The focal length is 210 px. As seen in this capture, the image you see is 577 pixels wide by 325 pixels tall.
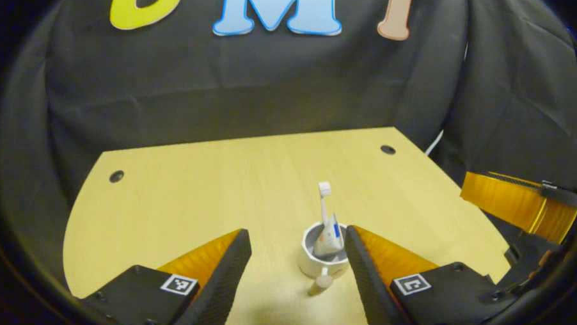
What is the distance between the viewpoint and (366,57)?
0.596 meters

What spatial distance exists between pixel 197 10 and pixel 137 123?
48.7cm

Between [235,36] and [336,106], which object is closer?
[235,36]

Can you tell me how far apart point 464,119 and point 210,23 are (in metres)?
1.030

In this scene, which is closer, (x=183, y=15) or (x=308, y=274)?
(x=308, y=274)

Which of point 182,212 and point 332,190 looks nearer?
point 182,212

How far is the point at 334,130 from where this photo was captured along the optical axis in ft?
2.485

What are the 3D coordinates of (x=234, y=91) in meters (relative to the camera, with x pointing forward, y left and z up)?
(0.596, 0.176, 0.255)

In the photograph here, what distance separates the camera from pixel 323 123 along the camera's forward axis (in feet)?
2.396

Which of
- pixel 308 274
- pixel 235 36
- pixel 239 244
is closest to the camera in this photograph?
pixel 239 244

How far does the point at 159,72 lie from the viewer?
1.634 ft

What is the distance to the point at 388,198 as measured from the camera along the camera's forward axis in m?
0.483

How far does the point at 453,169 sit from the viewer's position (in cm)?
66.5

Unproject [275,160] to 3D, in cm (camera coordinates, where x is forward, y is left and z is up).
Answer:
(60.2, 3.9, 0.7)

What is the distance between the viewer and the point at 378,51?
58.3cm

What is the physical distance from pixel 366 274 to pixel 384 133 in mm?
789

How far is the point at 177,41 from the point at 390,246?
2.362ft

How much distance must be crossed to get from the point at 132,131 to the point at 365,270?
827 mm

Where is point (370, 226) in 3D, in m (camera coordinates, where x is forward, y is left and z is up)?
(0.415, -0.183, -0.168)

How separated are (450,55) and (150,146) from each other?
1.279 meters

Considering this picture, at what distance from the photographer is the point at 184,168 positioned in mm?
549

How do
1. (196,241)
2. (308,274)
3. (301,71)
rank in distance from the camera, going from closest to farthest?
1. (308,274)
2. (196,241)
3. (301,71)

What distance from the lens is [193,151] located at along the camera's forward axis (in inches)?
24.43
